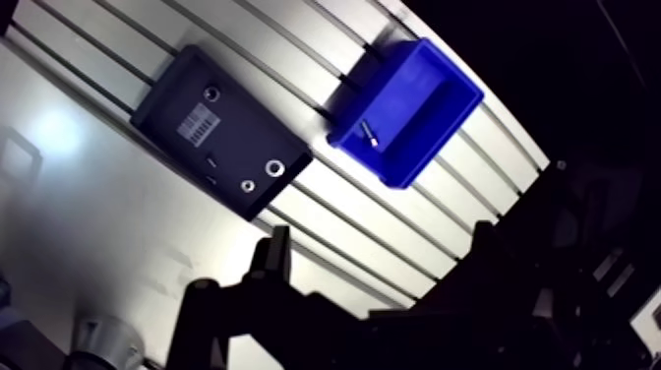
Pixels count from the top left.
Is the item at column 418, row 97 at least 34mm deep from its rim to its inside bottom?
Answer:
Yes
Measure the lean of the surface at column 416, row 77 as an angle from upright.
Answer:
88°
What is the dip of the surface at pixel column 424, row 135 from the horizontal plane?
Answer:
84°
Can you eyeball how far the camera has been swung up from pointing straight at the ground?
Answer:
24°
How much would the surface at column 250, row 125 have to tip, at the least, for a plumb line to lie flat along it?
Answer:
89°
